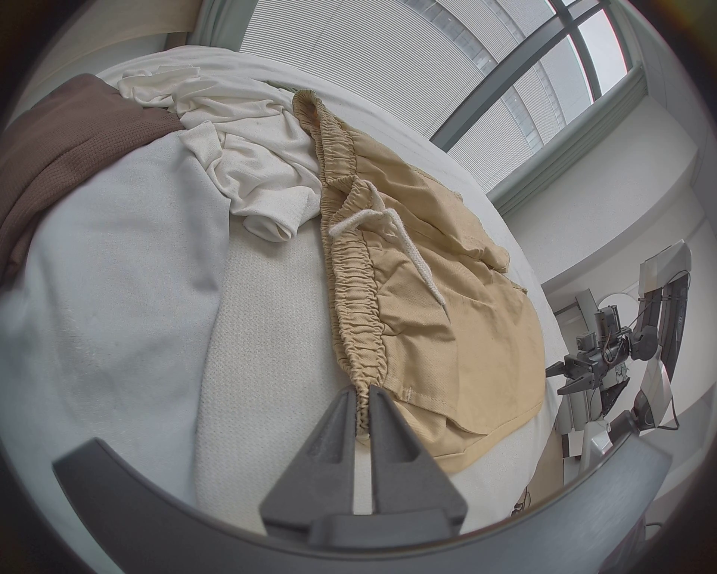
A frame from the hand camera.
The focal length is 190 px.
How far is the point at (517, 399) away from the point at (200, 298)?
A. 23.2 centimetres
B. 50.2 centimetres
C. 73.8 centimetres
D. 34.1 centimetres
D. 34.1 centimetres
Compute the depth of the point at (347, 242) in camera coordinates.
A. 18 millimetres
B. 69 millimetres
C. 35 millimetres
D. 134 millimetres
D. 134 millimetres
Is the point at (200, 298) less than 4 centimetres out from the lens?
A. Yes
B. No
B. No
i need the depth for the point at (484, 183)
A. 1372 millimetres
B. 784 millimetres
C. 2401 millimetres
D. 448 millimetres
A. 1372 millimetres
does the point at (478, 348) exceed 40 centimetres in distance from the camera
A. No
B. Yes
A. No
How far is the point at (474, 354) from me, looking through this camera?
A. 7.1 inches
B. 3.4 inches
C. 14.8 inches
A. 7.1 inches
